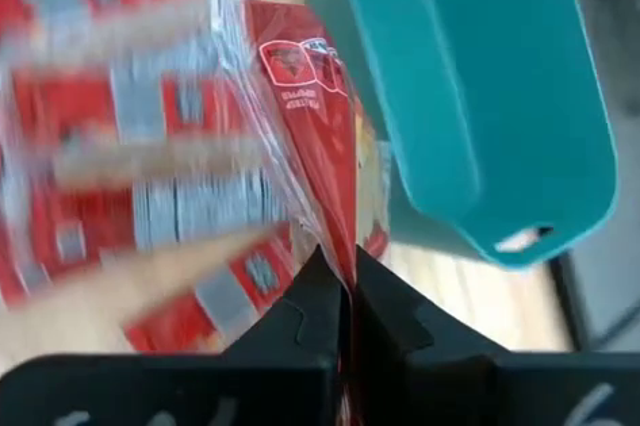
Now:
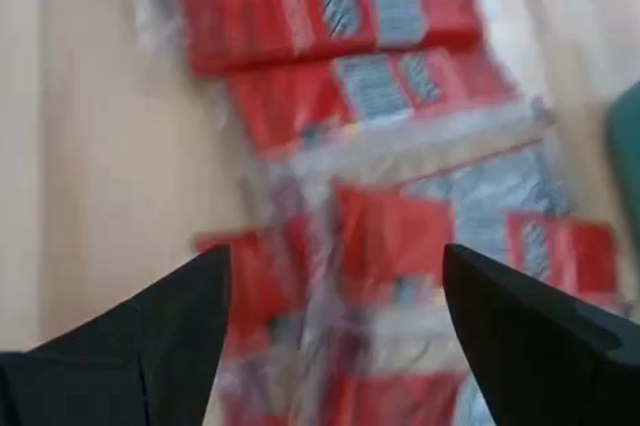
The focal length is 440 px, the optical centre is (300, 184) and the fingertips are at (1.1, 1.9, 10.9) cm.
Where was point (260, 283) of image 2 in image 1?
out of view
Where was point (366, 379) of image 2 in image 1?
[59, 192]
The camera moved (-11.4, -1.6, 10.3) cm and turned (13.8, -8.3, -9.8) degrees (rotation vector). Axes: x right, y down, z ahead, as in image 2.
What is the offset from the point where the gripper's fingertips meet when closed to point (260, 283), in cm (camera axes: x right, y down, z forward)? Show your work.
In image 1: out of view, so can't triangulate
Depth ≈ 15.4 cm
Right of the camera = (x - centre x) · depth / focal length = (260 - 300) · 15.4 / 440 = -1.4 cm
Down from the camera = (y - centre y) · depth / focal length = (283 - 184) · 15.4 / 440 = 3.5 cm
Offset = (right, down, depth) - fingertips = (-1.4, 3.5, 15.4) - (1.1, 1.9, 10.9) = (-2.5, 1.6, 4.5) cm
Between the fingers? no
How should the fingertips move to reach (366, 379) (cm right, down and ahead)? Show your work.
In image 1: (59, 192)
Lens distortion: small
Corrected for the turn = (59, 192) rotated by (-13.8, 8.3, 9.8) degrees = (125, 261)
Disparity in x = 125 - 366 = -241 px
Pixels from centre = 125 - 300 = -175 px
Depth = (focal length · move right - pixels from centre · move ahead) / disparity = (440 · (-11.4) - (-175) · 10.3) / (-241) = (-5016 - (-1802.5)) / (-241) = -3213.5 / (-241) = 13.3 cm
Right of the camera = (x - centre x) · depth / focal length = (366 - 300) · 13.3 / 440 = 2.0 cm
Down from the camera = (y - centre y) · depth / focal length = (379 - 184) · 13.3 / 440 = 5.9 cm
Offset = (right, down, depth) - fingertips = (2.0, 5.9, 13.3) - (1.1, 1.9, 10.9) = (0.9, 4.0, 2.4) cm
Between the fingers? no
